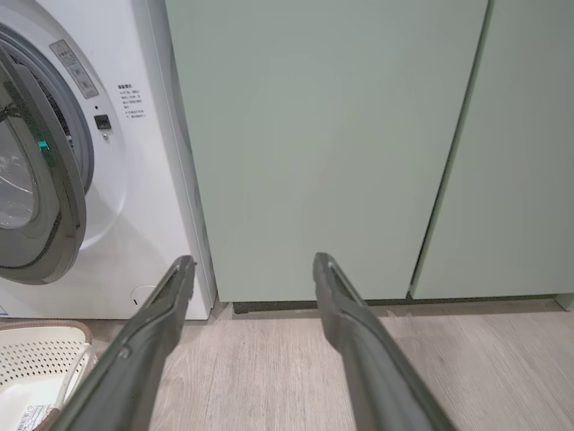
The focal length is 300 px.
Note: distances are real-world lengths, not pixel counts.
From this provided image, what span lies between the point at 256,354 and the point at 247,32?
23.63 inches

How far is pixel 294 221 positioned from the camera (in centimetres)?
54.3

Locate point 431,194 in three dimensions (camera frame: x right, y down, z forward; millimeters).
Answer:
(251, -36, 534)

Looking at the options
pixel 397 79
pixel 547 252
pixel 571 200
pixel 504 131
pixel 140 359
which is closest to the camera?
pixel 140 359

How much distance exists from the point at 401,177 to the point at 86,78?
0.523 metres

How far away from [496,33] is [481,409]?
0.612m

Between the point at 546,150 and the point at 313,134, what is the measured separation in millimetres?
384

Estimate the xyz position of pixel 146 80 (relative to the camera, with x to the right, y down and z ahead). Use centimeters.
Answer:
(-19.8, -19.2, 38.9)

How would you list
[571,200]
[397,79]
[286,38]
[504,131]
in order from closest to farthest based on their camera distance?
1. [286,38]
2. [397,79]
3. [504,131]
4. [571,200]

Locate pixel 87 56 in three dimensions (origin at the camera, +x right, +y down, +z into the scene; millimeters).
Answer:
(-276, -222, 366)

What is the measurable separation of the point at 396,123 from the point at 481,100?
12.4 cm

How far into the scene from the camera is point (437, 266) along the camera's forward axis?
2.056ft

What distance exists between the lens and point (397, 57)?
0.415 m

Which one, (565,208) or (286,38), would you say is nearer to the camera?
(286,38)

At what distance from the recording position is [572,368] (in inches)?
24.21

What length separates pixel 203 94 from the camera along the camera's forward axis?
16.26 inches

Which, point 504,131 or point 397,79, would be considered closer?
point 397,79

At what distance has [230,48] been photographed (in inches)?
15.18

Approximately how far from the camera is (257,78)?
1.342ft

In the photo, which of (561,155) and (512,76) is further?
(561,155)

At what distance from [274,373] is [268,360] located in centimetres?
3.4

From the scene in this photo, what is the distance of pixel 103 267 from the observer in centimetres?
57.1

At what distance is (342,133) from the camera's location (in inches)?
18.27
